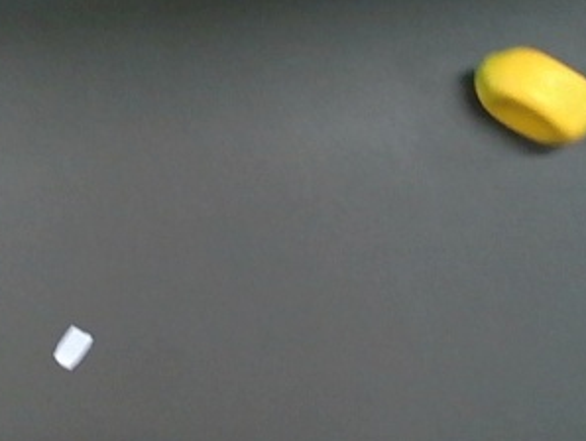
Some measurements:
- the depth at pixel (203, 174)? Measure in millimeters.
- The camera sees pixel (203, 174) at a depth of 561 mm.
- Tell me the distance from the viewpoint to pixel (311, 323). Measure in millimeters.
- The range from the camera to pixel (311, 323) is 562 mm.
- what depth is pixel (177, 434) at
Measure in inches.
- Along the camera's viewing axis, pixel (177, 434) is 21.7 in out.
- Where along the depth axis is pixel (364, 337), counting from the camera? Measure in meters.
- Measured from the camera, pixel (364, 337) is 0.565 m away.
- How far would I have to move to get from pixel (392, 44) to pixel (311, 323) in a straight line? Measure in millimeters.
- The distance of pixel (392, 44) from pixel (311, 323) is about 210 mm.
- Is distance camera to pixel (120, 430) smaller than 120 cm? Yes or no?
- Yes
